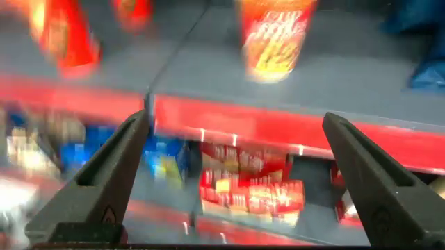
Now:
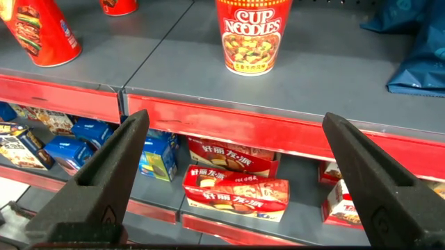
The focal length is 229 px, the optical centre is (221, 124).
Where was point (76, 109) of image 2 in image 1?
[99, 113]
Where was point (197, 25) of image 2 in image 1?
[215, 27]
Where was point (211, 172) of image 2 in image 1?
[226, 173]
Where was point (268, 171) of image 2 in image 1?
[281, 171]
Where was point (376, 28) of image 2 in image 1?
[395, 29]
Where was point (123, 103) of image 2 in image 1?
[149, 104]
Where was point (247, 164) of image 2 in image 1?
[261, 164]
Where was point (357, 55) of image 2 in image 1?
[377, 54]
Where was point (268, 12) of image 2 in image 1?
[296, 12]
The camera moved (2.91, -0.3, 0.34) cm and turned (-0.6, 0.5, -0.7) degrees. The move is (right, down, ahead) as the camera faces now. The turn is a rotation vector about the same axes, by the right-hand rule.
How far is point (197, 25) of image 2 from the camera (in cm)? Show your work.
In image 1: (215, 27)
Lens distortion: small
With the camera's turn undone = (215, 27) rotated by (0.6, -0.5, 0.7) degrees = (214, 24)
Shift in x = 214 - 197 = 17 px
Pixels from centre = 214 - 221 = -7 px
Depth = (focal length · move right - pixels from centre · move ahead) / shift = (229 · 2.91 - (-7) · 0.34) / 17 = (666.39 - (-2.38)) / 17 = 668.77 / 17 = 39.3 cm
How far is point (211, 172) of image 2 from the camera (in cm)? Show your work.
In image 1: (226, 173)
Lens distortion: small
With the camera's turn undone = (226, 173) rotated by (0.6, -0.5, 0.7) degrees = (223, 171)
Shift in x = 223 - 211 = 12 px
Pixels from centre = 223 - 221 = 2 px
Depth = (focal length · move right - pixels from centre · move ahead) / shift = (229 · 2.91 - 2 · 0.34) / 12 = (666.39 - 0.68) / 12 = 665.71 / 12 = 55.5 cm
